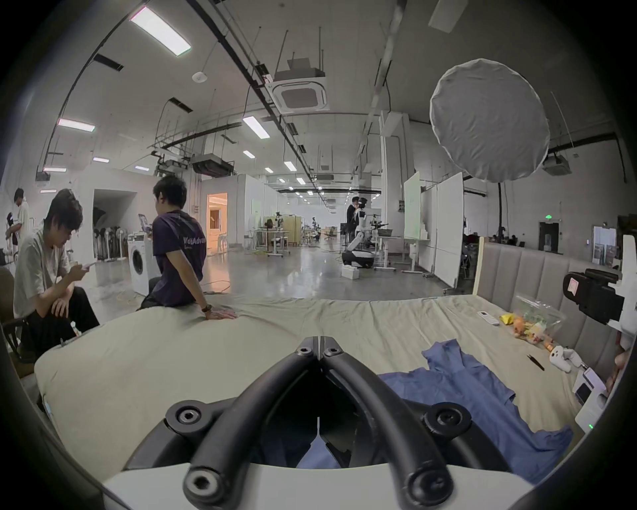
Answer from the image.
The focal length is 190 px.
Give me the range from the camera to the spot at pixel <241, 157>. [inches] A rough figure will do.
267 in
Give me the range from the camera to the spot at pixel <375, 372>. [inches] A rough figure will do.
18 in
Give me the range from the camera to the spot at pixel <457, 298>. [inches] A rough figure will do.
36 in
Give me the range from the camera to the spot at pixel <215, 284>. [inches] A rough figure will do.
109 in
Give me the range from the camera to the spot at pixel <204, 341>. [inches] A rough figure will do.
22 in
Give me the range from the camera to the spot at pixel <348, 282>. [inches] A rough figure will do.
120 in
